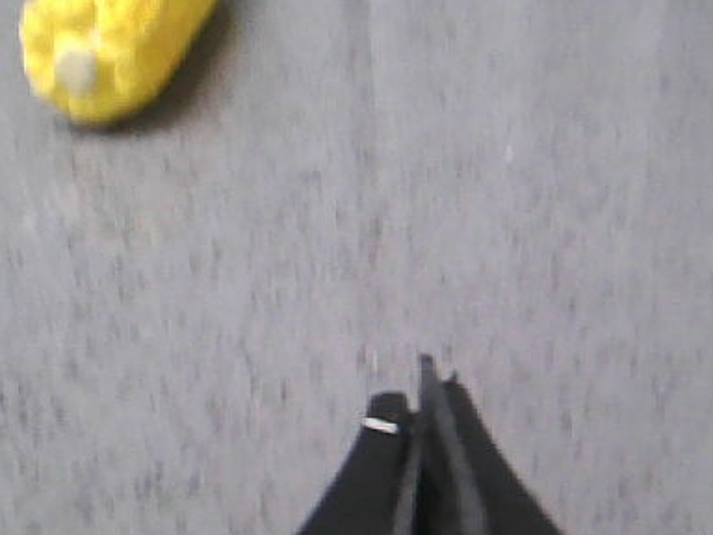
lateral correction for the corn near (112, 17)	Left
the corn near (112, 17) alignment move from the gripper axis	Left 10.2 cm and up 2.4 cm
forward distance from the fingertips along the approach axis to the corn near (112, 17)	20.8 cm
